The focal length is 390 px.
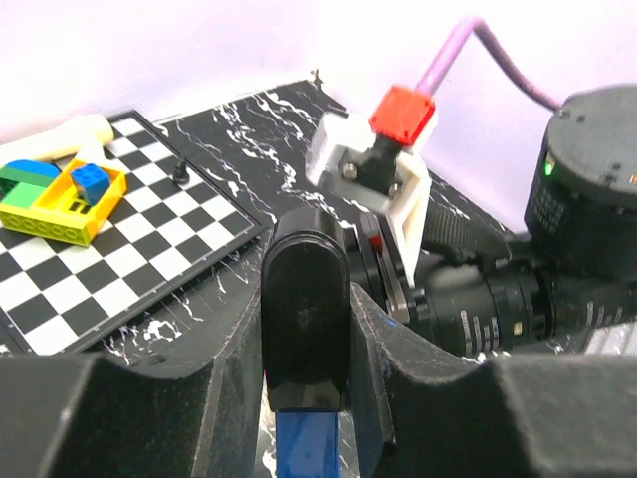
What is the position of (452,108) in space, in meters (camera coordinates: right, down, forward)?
(0.259, -0.246, 0.712)

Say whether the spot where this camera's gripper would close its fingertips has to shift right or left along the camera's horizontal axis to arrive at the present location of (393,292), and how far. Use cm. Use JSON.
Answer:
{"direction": "right", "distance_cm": 3.7}

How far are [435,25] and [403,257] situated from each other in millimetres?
664

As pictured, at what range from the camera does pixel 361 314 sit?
107 millimetres

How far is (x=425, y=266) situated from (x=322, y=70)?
823mm

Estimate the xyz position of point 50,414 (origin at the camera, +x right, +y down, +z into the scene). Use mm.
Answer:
(-21, 14, 31)

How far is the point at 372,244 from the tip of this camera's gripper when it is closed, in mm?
55

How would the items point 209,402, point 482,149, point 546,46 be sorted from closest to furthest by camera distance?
1. point 209,402
2. point 546,46
3. point 482,149

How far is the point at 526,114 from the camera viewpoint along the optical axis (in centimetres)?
63.2

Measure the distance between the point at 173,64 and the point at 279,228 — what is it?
61.9cm

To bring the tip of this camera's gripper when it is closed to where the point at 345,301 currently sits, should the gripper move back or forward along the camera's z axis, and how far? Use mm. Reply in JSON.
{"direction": "back", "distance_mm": 33}

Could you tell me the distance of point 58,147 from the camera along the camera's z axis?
0.506 m

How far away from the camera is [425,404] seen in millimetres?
50

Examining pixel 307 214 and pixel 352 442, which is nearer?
pixel 307 214

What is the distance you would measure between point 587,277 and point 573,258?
2.4 centimetres

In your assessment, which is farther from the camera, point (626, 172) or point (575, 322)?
point (575, 322)

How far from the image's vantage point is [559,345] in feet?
1.853

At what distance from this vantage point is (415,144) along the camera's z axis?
145 mm

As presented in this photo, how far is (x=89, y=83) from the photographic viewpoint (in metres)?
0.550

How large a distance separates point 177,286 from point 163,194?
0.150 metres

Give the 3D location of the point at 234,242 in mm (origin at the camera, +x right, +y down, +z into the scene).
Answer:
(-102, 0, 519)

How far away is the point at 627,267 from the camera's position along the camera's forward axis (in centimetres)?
15.2

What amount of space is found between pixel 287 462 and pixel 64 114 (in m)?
0.595

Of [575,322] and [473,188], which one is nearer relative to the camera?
[575,322]

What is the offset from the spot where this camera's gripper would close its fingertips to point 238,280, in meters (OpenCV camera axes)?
(-0.093, 0.032, 0.360)

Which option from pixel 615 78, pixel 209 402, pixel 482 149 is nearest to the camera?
pixel 209 402

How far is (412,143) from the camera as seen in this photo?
0.468 ft
